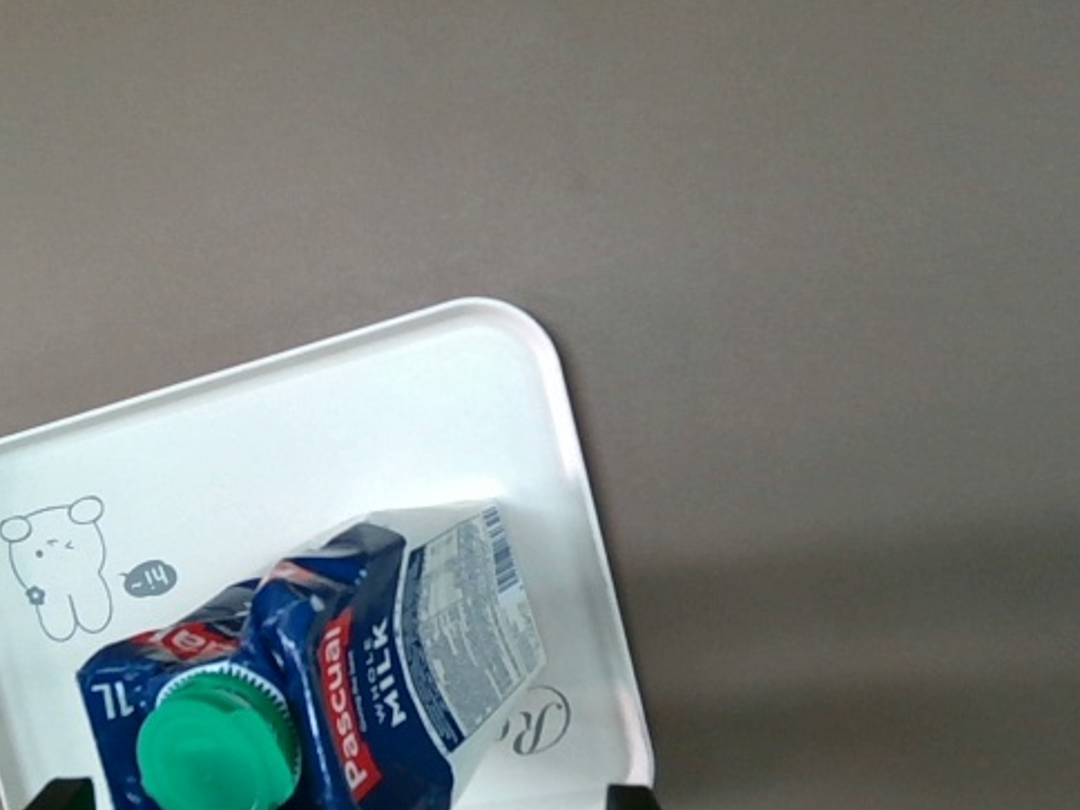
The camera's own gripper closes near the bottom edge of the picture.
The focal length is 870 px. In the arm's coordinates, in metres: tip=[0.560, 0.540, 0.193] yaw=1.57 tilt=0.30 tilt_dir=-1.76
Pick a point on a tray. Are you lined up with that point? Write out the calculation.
Tray: pixel (159, 498)
Where the gripper would land: (359, 806)
Offset right in the picture ~ -0.164 m
Offset up in the picture ~ 0.044 m
Picture right, in the arm's axes = (cos(yaw), sin(yaw)) = (cos(1.57), sin(1.57)) = (0.001, 1.000)
Picture up, in the arm's axes = (-sin(yaw), cos(yaw)) = (-1.000, 0.001)
Move = offset right * picture right + offset up * picture up = -0.164 * (0.001, 1.000) + 0.044 * (-1.000, 0.001) = (-0.044, -0.164) m
New position = tip + move = (0.560, 0.540) + (-0.044, -0.164) = (0.516, 0.376) m
Distance to move = sqrt((-0.044)**2 + (-0.164)**2) = 0.170 m
Lined up (within 0.02 m)? 0.170 >= 0.02, so no
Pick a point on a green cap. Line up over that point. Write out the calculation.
Green cap: pixel (219, 757)
Where the gripper would land: (359, 806)
Offset right in the picture ~ -0.026 m
Offset up in the picture ~ 0.009 m
Picture right, in the arm's axes = (cos(yaw), sin(yaw)) = (cos(1.57), sin(1.57)) = (0.001, 1.000)
Picture up, in the arm's axes = (-sin(yaw), cos(yaw)) = (-1.000, 0.001)
Move = offset right * picture right + offset up * picture up = -0.026 * (0.001, 1.000) + 0.009 * (-1.000, 0.001) = (-0.009, -0.026) m
New position = tip + move = (0.560, 0.540) + (-0.009, -0.026) = (0.551, 0.514) m
Distance to move = sqrt((-0.009)**2 + (-0.026)**2) = 0.028 m
Lined up already (within 0.02 m)? 0.028 >= 0.02, so no
